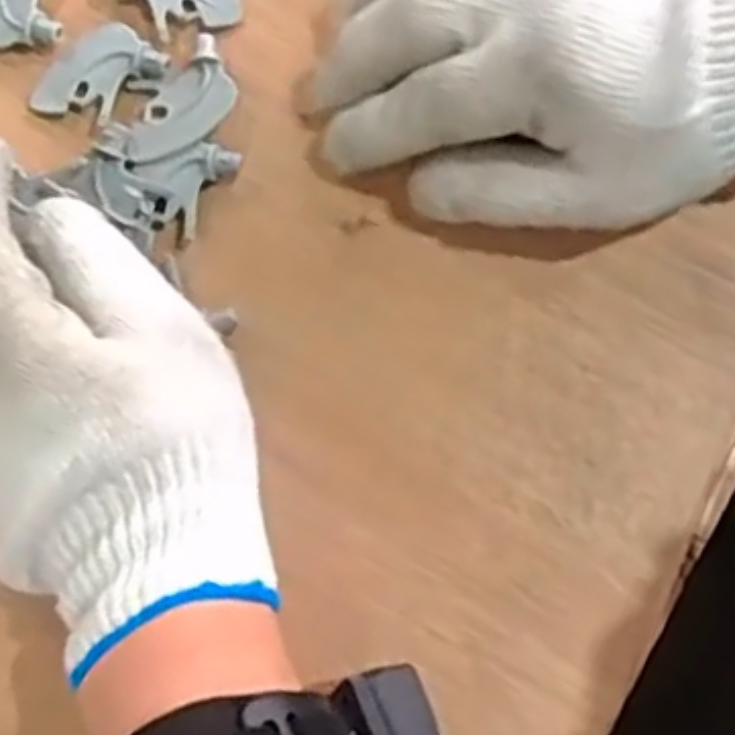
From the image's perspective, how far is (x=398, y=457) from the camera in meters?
0.379

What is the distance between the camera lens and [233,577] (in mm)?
323

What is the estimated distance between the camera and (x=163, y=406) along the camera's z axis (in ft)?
1.046

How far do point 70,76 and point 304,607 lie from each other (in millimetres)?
200

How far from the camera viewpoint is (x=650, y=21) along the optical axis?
335mm

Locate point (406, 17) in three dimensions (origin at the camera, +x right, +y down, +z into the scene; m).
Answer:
(0.012, -0.109, 0.352)

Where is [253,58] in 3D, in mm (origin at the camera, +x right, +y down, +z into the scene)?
(-41, -110, 405)

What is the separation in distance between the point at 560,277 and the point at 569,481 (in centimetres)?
6.8

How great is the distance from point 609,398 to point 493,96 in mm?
108

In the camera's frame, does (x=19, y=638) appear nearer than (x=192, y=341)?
No

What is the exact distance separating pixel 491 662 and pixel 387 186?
16.0 cm

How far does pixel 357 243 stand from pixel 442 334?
43mm

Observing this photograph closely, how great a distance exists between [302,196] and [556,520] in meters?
0.138

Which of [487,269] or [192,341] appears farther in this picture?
[487,269]

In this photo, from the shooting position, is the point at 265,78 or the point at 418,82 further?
the point at 265,78

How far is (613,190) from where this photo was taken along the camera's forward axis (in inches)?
14.06

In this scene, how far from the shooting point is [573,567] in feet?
1.226

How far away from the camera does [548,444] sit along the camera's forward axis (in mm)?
379

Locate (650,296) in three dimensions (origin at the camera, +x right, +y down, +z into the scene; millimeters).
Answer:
(96, -24, 388)

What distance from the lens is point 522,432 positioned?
1.248 feet

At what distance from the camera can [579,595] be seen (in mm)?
372
